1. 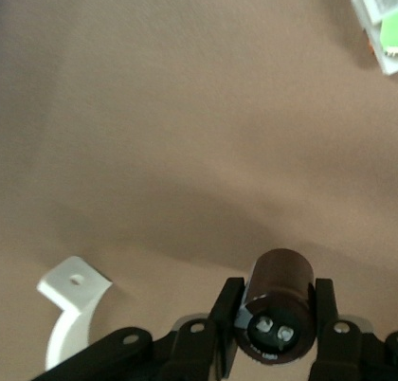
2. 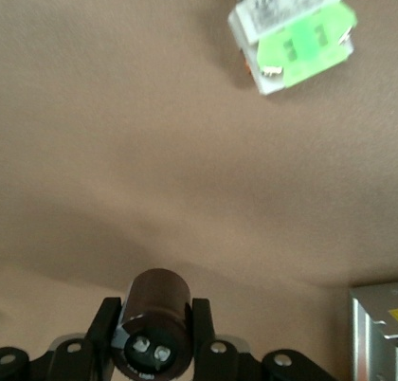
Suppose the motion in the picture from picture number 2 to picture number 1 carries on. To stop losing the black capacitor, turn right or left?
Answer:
right
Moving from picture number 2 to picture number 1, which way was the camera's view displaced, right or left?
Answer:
left
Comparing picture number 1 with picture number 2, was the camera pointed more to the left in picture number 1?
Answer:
yes
